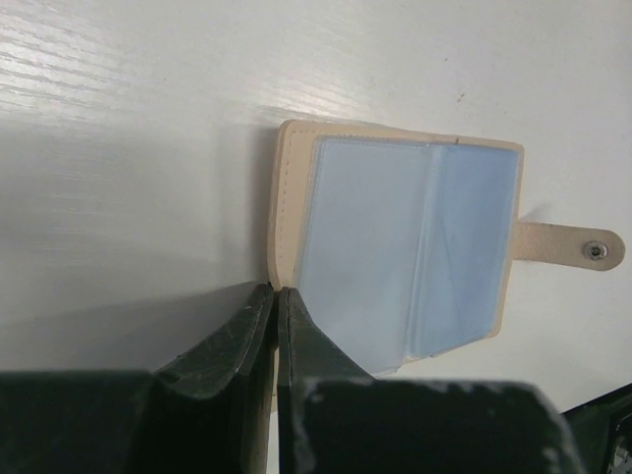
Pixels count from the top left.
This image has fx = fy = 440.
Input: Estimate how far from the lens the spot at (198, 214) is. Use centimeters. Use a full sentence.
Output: The spot at (198, 214) sits 13.6 cm from the camera.
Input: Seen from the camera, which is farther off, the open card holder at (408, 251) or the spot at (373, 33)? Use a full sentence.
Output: Measured from the camera, the farther of the open card holder at (408, 251) and the spot at (373, 33) is the open card holder at (408, 251).
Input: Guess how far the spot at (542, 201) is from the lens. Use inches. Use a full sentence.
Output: Along the camera's viewing axis, the spot at (542, 201) is 10.4 in out.
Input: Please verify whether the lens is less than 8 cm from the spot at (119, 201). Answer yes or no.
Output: no
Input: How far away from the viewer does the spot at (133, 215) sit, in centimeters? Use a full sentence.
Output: Looking through the camera, the spot at (133, 215) is about 12.4 cm away.
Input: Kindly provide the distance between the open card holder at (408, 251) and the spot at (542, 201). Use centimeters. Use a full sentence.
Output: The distance separating the open card holder at (408, 251) and the spot at (542, 201) is roughly 12.2 cm.
